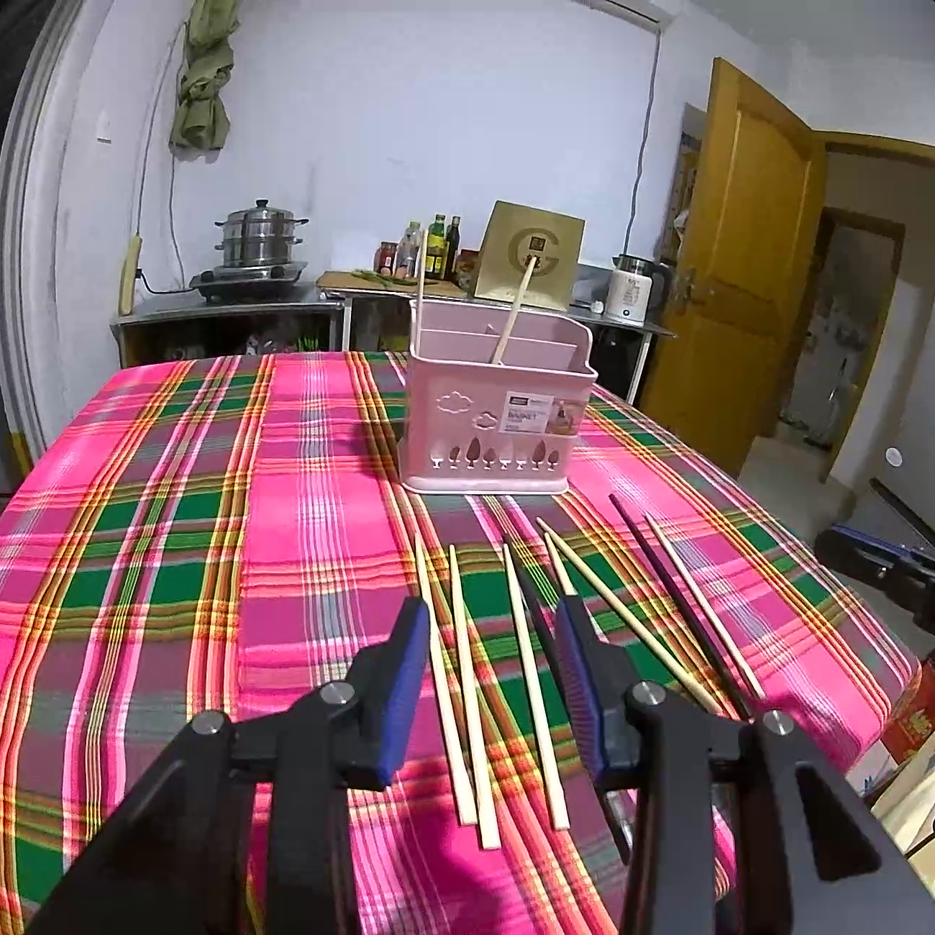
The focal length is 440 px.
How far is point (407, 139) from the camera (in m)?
1.213
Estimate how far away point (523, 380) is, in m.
0.322
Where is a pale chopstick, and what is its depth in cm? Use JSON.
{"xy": [554, 790], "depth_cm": 16.6}
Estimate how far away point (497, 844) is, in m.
0.142
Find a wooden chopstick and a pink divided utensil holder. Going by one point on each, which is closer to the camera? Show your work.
Wooden chopstick: pixel (462, 790), depth ≈ 16.2 cm
Pink divided utensil holder: pixel (486, 426), depth ≈ 34.0 cm
Comparison: 16.2 < 34.0
Answer: wooden chopstick
